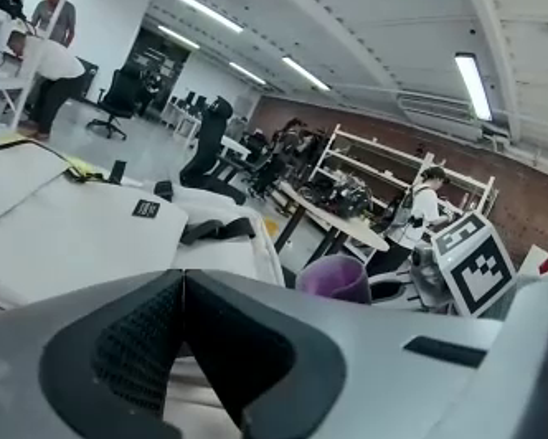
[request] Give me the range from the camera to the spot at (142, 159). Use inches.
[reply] Somewhere near 117.6 in.
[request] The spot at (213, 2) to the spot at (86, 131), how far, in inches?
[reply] approx 125.7 in
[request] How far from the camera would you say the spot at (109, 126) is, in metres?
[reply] Maybe 2.953 m.
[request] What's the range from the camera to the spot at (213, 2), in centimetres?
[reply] Its depth is about 323.8 cm.
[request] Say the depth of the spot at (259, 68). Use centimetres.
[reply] It's roughly 480.0 cm from the lens.
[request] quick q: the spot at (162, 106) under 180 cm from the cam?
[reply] no
